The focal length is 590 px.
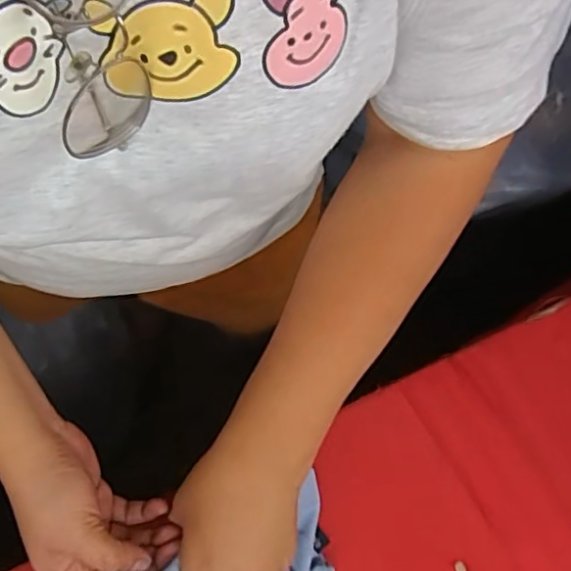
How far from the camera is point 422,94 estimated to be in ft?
1.002

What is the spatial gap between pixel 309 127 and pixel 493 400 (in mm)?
376

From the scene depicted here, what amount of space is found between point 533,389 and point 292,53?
17.04 inches

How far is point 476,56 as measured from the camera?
0.933 feet

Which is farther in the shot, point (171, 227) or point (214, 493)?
point (214, 493)

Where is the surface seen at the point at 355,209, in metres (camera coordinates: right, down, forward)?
(0.041, -0.048, 0.379)

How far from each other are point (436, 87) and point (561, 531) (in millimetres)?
410

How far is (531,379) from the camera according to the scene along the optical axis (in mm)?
565

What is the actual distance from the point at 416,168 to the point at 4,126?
0.734 ft

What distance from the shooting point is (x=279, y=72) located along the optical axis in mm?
237

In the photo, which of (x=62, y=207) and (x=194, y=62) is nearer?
(x=194, y=62)

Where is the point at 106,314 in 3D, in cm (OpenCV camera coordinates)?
(-37.9, 6.0, 120.7)

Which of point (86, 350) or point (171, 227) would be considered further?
point (86, 350)

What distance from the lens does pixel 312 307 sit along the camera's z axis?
15.36 inches

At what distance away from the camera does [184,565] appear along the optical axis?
0.395 meters

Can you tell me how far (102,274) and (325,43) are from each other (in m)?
0.229

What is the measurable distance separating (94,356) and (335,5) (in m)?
1.014

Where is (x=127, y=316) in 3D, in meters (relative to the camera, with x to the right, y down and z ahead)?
(-0.348, 0.067, 1.261)

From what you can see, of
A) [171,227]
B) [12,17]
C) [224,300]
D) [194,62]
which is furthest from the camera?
[224,300]

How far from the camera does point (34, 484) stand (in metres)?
0.373

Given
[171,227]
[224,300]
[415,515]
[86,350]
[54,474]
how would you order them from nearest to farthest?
[171,227]
[54,474]
[415,515]
[224,300]
[86,350]

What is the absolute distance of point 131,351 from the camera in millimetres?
1233

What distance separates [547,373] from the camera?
1.869 ft
